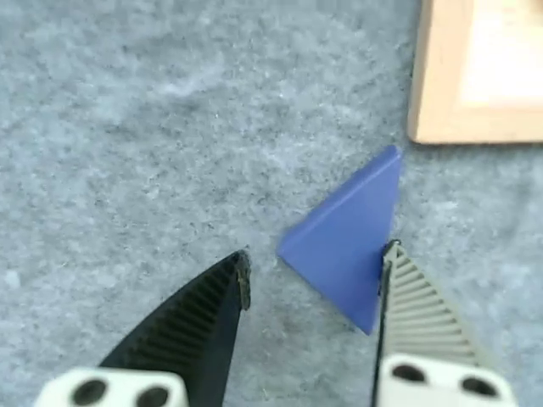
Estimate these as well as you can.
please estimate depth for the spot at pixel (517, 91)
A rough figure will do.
Somewhere near 10cm.
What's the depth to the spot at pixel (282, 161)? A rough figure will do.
Close to 11cm.
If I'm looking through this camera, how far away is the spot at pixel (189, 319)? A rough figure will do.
Approximately 10cm.
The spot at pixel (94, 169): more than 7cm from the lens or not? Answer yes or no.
yes
